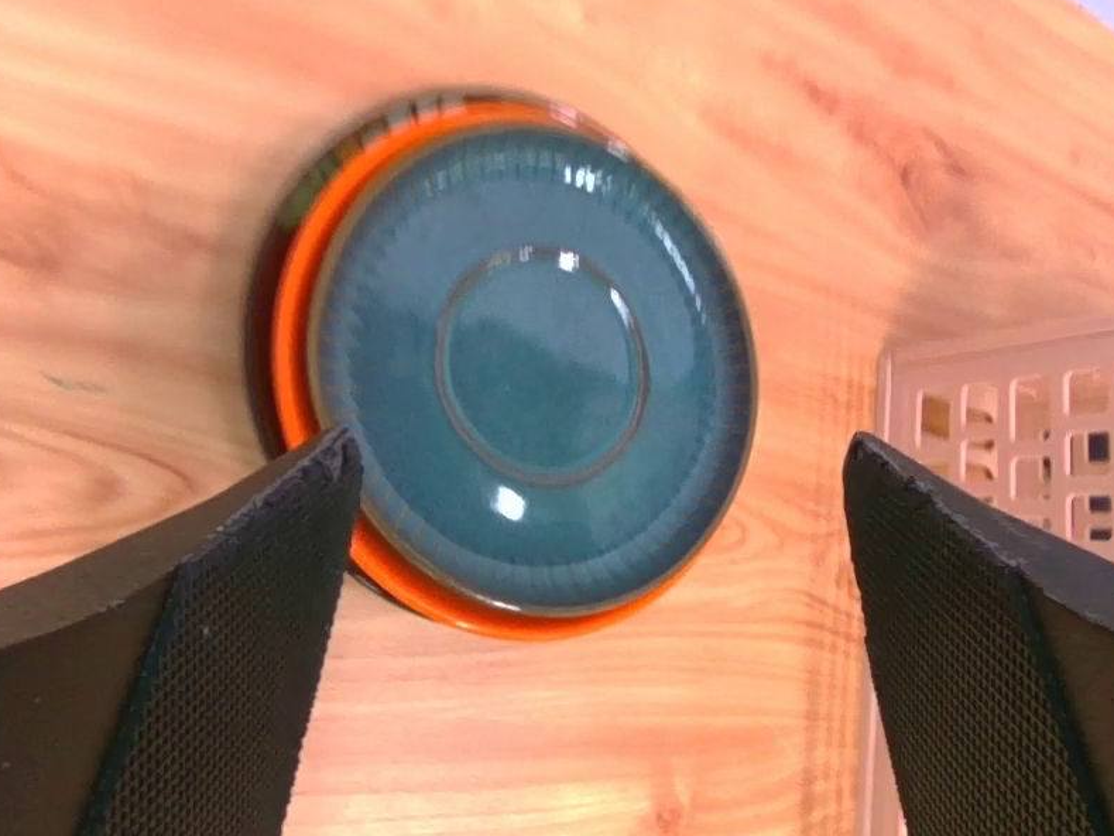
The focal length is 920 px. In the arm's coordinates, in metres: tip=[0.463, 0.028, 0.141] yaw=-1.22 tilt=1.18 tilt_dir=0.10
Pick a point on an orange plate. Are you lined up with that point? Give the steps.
Orange plate: at (381, 562)
Spot straight below the gripper: (396, 489)
Offset right in the picture ≈ -0.002 m
Offset up in the picture ≈ -0.018 m
Picture right, in the arm's axes = (cos(yaw), sin(yaw)) = (cos(-1.22), sin(-1.22)) = (0.344, -0.939)
Picture up, in the arm's axes = (-sin(yaw), cos(yaw)) = (0.939, 0.344)
Move = offset right × picture right + offset up × picture up = -0.002 × (0.344, -0.939) + (-0.018) × (0.939, 0.344) = (-0.018, -0.004) m
Target = tip + move = (0.463, 0.028) + (-0.018, -0.004) = (0.445, 0.024) m
Length of the move = √((-0.018)² + (-0.004)²) = 0.018 m
Lined up (within 0.02 m)? 0.018 < 0.02, so yes
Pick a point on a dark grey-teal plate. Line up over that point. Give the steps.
Dark grey-teal plate: at (531, 350)
Spot straight below the gripper: (396, 489)
Offset right in the picture ≈ 0.042 m
Offset up in the picture ≈ 0.043 m
Picture right, in the arm's axes = (cos(yaw), sin(yaw)) = (cos(-1.22), sin(-1.22)) = (0.344, -0.939)
Picture up, in the arm's axes = (-sin(yaw), cos(yaw)) = (0.939, 0.344)
Move = offset right × picture right + offset up × picture up = 0.042 × (0.344, -0.939) + 0.043 × (0.939, 0.344) = (0.055, -0.025) m
Target = tip + move = (0.463, 0.028) + (0.055, -0.025) = (0.518, 0.003) m
Length of the move = √(0.055² + (-0.025)²) = 0.060 m
Lined up before moving (within 0.02 m)? 0.060 ≥ 0.02, so no
